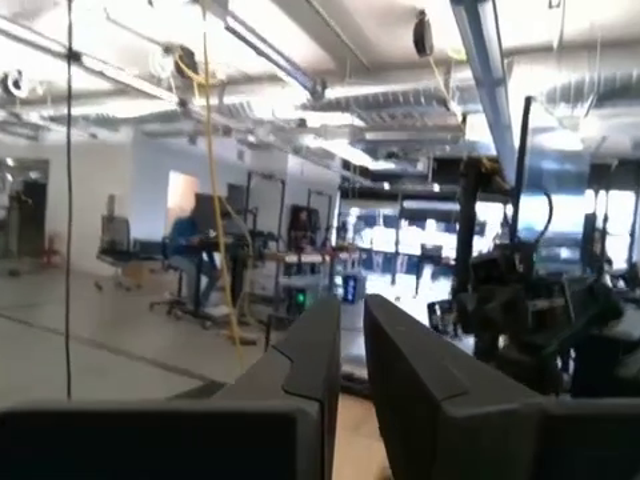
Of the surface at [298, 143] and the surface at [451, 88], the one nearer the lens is the surface at [451, 88].
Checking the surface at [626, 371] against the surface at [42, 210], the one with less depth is the surface at [626, 371].
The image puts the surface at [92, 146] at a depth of 5.07 metres.
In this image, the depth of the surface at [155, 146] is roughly 5.14 metres.
